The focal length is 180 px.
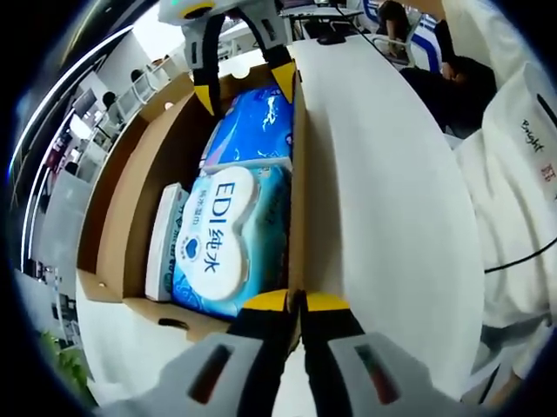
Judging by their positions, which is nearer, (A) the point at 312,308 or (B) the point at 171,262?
(A) the point at 312,308

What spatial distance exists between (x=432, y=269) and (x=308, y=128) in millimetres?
233

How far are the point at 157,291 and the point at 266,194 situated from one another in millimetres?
132

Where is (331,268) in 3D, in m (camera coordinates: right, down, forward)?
(0.037, 0.053, 0.164)

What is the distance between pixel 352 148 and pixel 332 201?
0.077 m

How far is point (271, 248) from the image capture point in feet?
0.459

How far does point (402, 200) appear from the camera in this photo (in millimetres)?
172

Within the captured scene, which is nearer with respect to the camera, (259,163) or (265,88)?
(259,163)

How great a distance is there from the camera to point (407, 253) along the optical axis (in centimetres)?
15.2

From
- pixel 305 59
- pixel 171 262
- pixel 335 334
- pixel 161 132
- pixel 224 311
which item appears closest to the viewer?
pixel 335 334

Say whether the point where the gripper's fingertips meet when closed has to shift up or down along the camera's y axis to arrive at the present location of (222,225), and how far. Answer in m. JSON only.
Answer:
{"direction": "up", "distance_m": 0.040}

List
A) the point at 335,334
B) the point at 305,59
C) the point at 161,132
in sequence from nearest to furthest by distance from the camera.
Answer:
the point at 335,334 → the point at 161,132 → the point at 305,59

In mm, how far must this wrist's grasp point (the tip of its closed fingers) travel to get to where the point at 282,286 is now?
19

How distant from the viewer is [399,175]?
18.3cm

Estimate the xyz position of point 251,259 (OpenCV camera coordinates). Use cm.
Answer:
(-2.8, 3.3, 12.4)

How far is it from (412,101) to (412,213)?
0.717 ft

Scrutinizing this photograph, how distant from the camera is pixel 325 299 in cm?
8.8

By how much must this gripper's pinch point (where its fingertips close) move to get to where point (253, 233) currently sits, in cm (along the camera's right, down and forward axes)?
(-2.5, -3.5, 0.7)

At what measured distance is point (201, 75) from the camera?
145mm

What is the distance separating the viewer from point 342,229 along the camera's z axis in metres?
0.176

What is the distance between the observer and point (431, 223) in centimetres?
15.5

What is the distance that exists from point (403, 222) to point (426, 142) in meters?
0.134

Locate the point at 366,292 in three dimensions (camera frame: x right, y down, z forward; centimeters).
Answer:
(6.9, 7.4, 14.8)

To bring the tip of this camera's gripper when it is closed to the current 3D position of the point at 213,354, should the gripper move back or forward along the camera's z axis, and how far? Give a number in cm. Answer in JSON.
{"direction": "back", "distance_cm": 7.9}

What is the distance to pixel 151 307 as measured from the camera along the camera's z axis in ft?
0.338

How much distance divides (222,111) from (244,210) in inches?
6.59

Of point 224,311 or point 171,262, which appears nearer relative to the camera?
point 224,311
